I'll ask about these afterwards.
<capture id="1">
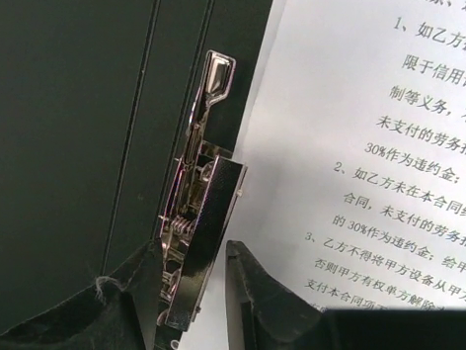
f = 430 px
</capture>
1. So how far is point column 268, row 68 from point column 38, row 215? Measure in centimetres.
12.7
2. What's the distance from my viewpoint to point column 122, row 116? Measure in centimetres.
16.7
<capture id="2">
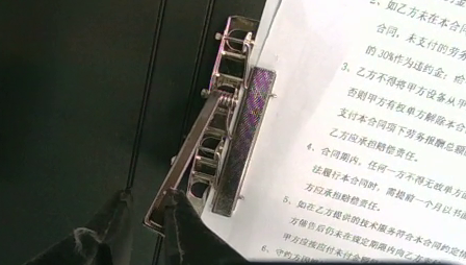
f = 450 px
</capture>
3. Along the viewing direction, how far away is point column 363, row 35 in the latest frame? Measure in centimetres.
18.5
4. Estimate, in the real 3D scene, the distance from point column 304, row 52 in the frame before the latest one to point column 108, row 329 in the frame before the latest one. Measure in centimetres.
10.1
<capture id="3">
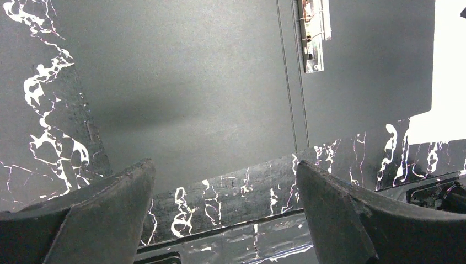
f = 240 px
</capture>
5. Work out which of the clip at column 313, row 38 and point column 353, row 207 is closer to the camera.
point column 353, row 207
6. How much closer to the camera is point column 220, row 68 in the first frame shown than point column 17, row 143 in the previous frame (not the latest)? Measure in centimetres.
6.3
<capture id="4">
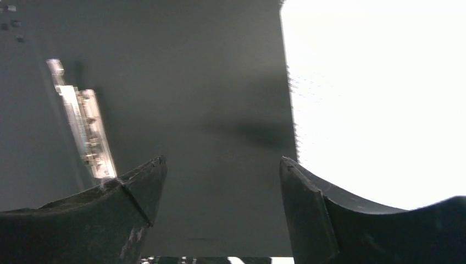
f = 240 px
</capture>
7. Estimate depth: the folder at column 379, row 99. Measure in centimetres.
19.7
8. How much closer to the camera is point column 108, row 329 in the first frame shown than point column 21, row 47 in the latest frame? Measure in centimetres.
17.4
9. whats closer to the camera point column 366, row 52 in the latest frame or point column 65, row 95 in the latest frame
point column 366, row 52 in the latest frame
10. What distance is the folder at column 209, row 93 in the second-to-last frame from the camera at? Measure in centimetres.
28.4
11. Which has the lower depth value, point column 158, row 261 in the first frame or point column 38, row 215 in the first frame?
point column 158, row 261 in the first frame
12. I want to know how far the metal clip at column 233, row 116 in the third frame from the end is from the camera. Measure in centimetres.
19.5
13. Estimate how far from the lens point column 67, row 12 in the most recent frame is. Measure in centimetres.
23.2
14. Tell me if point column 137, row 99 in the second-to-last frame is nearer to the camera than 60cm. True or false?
True
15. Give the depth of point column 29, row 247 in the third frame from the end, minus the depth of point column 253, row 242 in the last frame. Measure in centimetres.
-3.4
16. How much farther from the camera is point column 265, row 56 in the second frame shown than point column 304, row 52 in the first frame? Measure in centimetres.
5.0
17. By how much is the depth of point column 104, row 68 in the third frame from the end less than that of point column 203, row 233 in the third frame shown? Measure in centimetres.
13.4
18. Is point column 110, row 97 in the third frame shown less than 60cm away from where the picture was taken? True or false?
True
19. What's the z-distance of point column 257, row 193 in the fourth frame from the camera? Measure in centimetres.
23.9
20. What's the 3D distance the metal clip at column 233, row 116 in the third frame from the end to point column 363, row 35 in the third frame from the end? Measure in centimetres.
6.0
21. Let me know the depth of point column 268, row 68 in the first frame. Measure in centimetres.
14.2
